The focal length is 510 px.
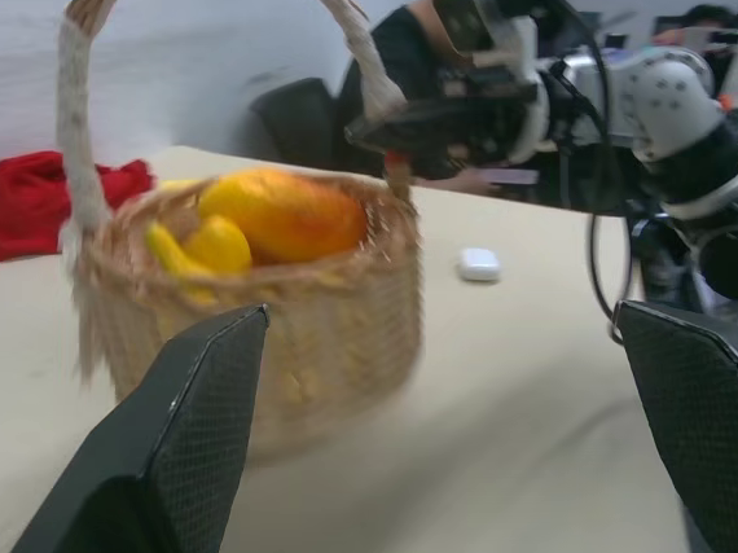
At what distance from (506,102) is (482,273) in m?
0.27

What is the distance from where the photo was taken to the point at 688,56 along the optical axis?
1.094 ft

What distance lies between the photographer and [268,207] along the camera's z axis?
307 mm

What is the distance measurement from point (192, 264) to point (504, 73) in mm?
212

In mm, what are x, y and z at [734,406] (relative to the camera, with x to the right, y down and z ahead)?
(49, 17, 66)

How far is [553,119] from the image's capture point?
0.33 m

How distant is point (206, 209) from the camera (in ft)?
1.04

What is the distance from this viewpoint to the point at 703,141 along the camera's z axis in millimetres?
328

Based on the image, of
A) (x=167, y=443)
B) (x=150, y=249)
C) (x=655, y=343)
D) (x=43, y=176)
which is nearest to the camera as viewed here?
(x=167, y=443)

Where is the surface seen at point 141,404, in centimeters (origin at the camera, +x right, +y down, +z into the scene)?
(-2.9, 1.6, 6.5)

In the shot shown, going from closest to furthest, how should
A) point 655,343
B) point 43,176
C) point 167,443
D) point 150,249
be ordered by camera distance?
point 167,443 → point 655,343 → point 150,249 → point 43,176

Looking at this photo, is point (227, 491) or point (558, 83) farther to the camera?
point (558, 83)

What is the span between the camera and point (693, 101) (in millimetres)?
322

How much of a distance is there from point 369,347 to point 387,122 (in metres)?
0.13

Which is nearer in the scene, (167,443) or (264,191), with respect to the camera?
(167,443)

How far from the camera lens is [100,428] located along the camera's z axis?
0.06 meters

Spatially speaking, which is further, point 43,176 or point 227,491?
point 43,176

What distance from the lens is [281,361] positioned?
9.72 inches

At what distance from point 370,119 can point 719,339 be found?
0.25 meters

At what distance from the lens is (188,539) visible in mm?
62

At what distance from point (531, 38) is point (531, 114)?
0.04 meters

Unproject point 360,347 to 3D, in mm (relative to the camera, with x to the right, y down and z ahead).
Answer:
(-5, 38, 272)

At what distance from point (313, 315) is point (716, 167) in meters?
0.29
